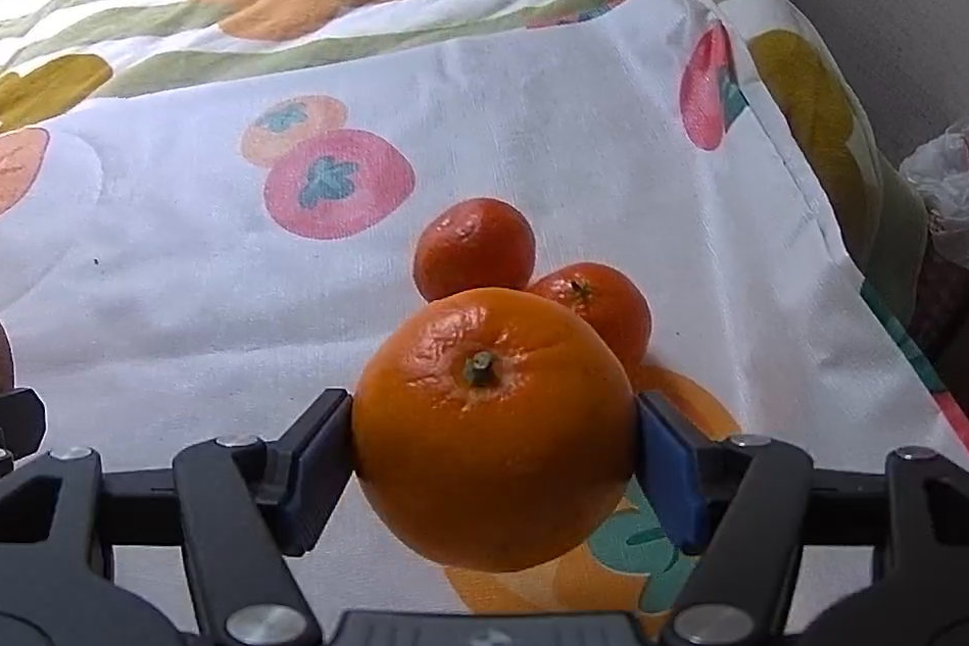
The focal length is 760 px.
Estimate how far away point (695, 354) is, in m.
0.224
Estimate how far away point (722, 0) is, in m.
0.674
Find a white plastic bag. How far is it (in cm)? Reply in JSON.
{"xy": [967, 175], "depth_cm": 64.2}
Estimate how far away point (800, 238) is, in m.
0.192
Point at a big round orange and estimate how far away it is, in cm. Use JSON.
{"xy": [490, 414], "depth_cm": 11.7}
